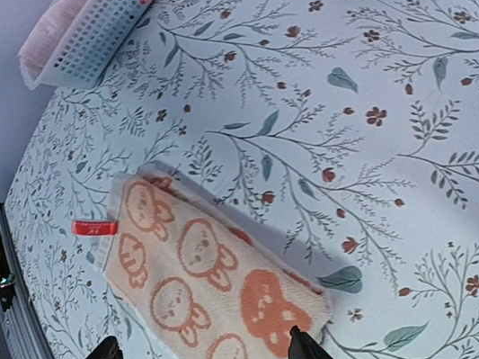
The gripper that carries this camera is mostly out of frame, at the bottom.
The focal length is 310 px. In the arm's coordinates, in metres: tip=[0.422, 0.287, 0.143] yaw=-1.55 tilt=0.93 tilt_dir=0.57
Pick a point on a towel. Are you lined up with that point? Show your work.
Towel: pixel (215, 296)
Spot straight below the gripper: (302, 316)
Offset right in the image ≈ -0.081 m
Offset up in the image ≈ 0.015 m
Image right, in the arm's axes = (cos(yaw), sin(yaw)) = (cos(-1.55), sin(-1.55)) = (0.021, -1.000)
Image up, in the arm's axes = (-sin(yaw), cos(yaw)) = (1.000, 0.021)
Move = offset right * image right + offset up * image up = -0.081 * (0.021, -1.000) + 0.015 * (1.000, 0.021) = (0.013, 0.081) m
Target = tip + move = (0.422, 0.287) + (0.013, 0.081) = (0.435, 0.368) m
Length of the move = sqrt(0.013^2 + 0.081^2) = 0.082 m
Lined up (within 0.02 m)? 0.082 >= 0.02, so no
